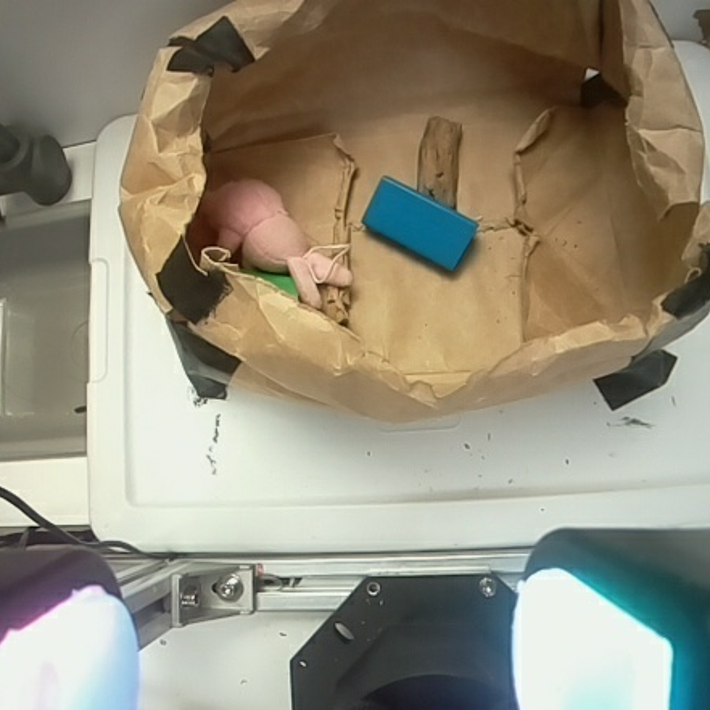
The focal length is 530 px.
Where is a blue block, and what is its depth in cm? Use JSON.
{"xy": [401, 216], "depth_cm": 29.9}
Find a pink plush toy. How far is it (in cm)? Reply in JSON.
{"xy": [248, 216], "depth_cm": 29.7}
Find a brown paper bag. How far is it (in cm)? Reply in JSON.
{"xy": [588, 269], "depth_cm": 29.4}
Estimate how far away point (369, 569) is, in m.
0.296
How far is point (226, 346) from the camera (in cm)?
22.2
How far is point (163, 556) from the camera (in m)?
0.322
